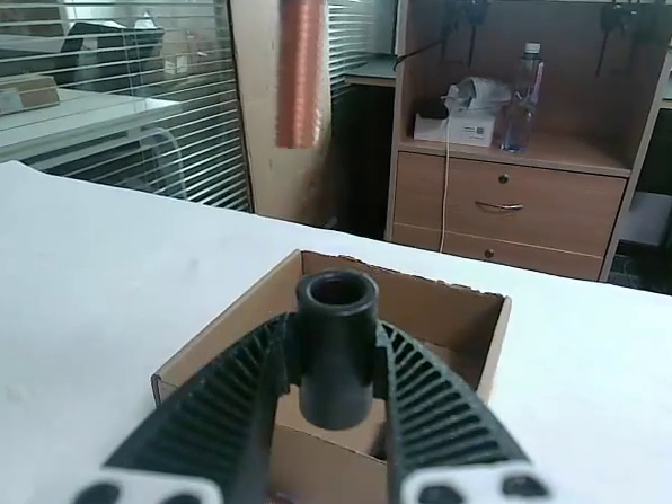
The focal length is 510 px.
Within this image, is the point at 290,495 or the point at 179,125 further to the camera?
the point at 179,125

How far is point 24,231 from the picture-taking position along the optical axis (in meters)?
0.509

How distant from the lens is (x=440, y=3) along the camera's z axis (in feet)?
3.433

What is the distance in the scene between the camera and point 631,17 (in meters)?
0.885

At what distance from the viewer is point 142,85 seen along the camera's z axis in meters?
0.995

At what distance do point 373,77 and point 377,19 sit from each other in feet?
1.175

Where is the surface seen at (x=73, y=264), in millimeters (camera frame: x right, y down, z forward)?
(-227, 11, 450)

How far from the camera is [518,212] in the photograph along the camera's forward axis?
112.3 centimetres

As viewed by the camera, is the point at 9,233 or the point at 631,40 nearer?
the point at 9,233

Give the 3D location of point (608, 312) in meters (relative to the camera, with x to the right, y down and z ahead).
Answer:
(0.213, 0.048, 0.392)

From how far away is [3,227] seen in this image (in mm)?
516

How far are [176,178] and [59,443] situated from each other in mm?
878

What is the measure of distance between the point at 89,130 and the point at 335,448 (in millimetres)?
874

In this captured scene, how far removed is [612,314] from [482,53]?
3.337ft

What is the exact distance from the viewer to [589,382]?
32.2 centimetres

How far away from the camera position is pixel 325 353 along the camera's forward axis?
12.7 centimetres

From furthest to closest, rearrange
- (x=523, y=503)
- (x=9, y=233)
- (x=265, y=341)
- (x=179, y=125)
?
(x=179, y=125) → (x=9, y=233) → (x=265, y=341) → (x=523, y=503)

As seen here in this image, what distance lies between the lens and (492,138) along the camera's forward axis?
1.148m

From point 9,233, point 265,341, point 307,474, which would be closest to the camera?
point 265,341

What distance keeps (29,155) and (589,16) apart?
3.783ft

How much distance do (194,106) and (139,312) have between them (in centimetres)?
78.7

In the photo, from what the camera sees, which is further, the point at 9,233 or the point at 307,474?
the point at 9,233

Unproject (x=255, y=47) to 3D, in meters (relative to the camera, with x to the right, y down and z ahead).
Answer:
(-0.172, -0.438, 1.105)
